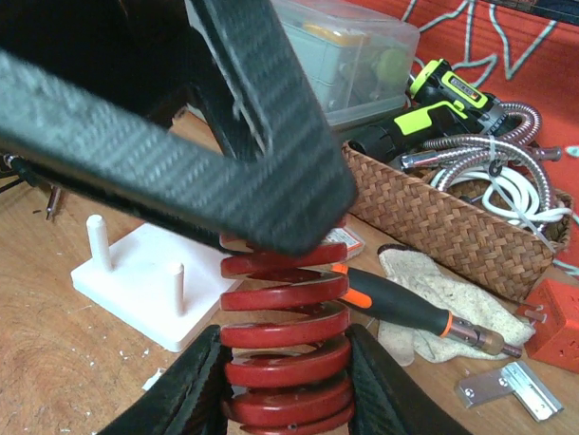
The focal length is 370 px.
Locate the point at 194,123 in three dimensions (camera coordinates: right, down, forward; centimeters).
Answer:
(-16.0, -15.6, 61.3)

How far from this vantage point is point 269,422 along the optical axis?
0.066 m

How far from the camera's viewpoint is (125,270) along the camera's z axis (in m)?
0.328

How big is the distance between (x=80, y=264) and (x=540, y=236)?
442 mm

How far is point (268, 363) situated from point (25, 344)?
28.9 cm

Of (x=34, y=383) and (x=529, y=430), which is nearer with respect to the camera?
(x=34, y=383)

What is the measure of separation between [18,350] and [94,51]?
0.876ft

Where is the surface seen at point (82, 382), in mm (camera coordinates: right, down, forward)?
(-149, 118, 260)

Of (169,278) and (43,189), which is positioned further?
(43,189)

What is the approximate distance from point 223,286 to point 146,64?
254 millimetres

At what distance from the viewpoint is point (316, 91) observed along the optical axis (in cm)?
44.4

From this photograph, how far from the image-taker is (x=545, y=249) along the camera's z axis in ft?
1.189

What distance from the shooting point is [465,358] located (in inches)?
13.57

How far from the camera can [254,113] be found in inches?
2.17

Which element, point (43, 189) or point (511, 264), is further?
point (43, 189)

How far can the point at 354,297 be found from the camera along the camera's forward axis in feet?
1.104

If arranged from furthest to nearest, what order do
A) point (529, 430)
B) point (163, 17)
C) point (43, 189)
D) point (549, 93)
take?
point (549, 93) → point (43, 189) → point (529, 430) → point (163, 17)

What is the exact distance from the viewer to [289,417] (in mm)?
66

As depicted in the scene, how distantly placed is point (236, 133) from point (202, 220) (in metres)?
0.063

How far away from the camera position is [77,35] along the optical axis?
0.297 ft

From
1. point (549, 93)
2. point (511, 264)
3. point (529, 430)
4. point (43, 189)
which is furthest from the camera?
point (549, 93)

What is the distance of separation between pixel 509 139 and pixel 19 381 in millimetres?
517

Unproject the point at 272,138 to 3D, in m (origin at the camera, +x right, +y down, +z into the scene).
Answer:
(-0.002, -0.012, 0.054)
